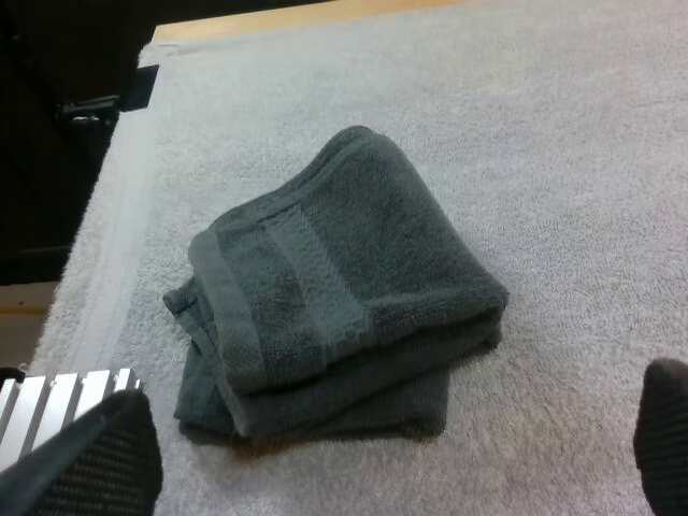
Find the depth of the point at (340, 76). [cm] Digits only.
58.2
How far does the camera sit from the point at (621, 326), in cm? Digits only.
36.4
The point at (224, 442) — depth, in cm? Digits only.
34.6
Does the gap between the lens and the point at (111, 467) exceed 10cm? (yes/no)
no
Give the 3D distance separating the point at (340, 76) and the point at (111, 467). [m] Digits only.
0.538
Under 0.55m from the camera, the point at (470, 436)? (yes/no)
yes
